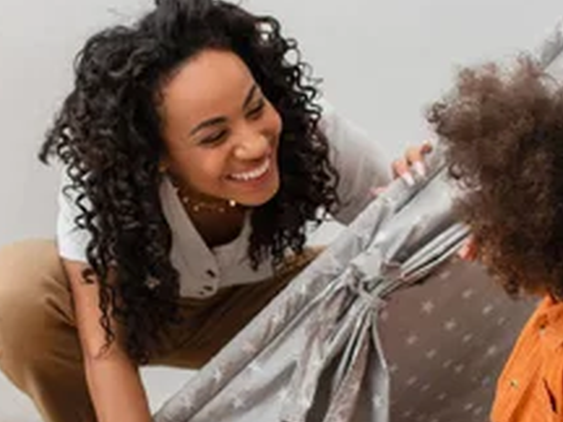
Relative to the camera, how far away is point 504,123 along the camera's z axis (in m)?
2.23

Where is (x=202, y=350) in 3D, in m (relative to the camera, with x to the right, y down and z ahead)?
(-0.13, 0.22, 2.94)

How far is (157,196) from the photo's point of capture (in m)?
2.62

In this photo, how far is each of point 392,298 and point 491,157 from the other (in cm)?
41

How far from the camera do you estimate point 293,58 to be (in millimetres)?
3563

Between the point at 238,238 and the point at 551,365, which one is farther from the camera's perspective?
the point at 238,238

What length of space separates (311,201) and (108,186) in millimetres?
322

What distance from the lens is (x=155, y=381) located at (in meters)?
3.63

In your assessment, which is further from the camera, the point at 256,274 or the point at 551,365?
the point at 256,274

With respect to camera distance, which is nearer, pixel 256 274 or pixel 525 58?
pixel 525 58

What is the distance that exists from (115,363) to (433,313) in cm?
46

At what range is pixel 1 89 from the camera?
138 inches

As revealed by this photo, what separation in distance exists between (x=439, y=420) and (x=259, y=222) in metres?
0.44

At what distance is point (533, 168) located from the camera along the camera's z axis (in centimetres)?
219

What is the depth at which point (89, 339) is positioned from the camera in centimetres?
265

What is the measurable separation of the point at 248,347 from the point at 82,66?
0.46 metres

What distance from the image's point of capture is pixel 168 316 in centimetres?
266

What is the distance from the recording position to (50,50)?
138 inches

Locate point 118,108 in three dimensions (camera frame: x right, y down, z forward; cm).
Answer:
(-22, -14, 257)

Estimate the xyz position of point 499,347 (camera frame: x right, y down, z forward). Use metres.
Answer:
(0.34, 0.21, 2.88)

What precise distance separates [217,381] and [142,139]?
35 cm
